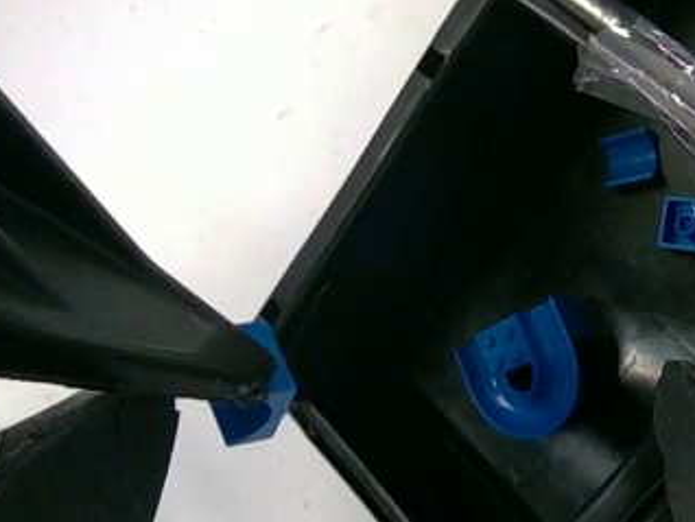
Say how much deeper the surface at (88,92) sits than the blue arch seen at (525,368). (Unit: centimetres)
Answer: 18.0
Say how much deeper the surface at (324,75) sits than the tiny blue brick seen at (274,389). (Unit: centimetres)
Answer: 20.8
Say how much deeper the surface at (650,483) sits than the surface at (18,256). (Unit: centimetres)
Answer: 5.7
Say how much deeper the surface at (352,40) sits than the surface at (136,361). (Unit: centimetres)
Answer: 21.6
